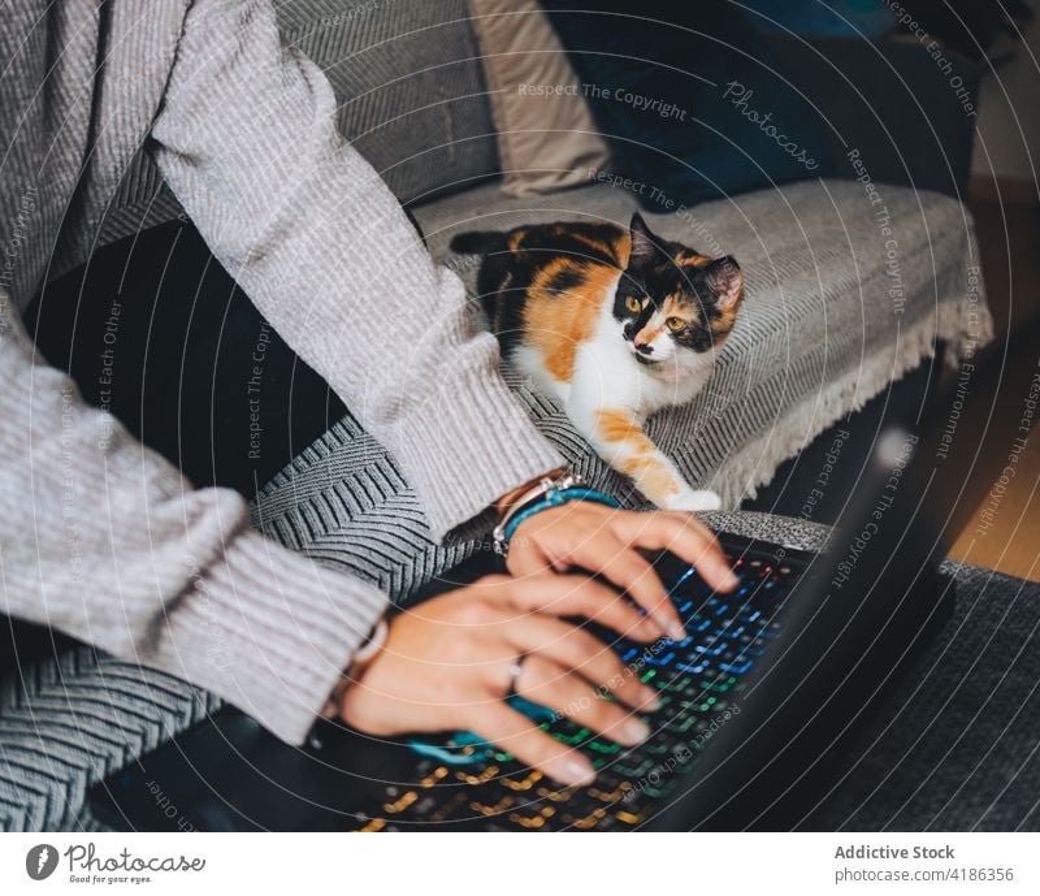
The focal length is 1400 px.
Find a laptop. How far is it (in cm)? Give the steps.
Pixel: (709, 685)
Edges: (124, 829), (1001, 464)
Size in the image = √((1001 - 124)² + (829 - 464)²) = 950 px
Physical size ≈ 40.5 cm
Depth = focal length · physical size / size in the image = 1400 · 40.5 / 950 = 59.7 cm
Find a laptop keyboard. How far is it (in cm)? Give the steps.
Pixel: (620, 769)
Edges: (359, 827), (796, 578)
Size in the image = √((796 - 359)² + (827 - 578)²) = 503 px
Physical size ≈ 21.4 cm
Depth = focal length · physical size / size in the image = 1400 · 21.4 / 503 = 59.6 cm
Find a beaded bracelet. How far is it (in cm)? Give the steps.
Pixel: (546, 505)
Edges: (495, 539), (607, 494)
Size in the image = √((607 - 495)² + (539 - 494)²) = 121 px
Physical size ≈ 5.8 cm
Depth = focal length · physical size / size in the image = 1400 · 5.8 / 121 = 67.1 cm
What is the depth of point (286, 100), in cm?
73.2
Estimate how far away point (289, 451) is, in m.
0.797
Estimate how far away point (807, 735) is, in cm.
59.7
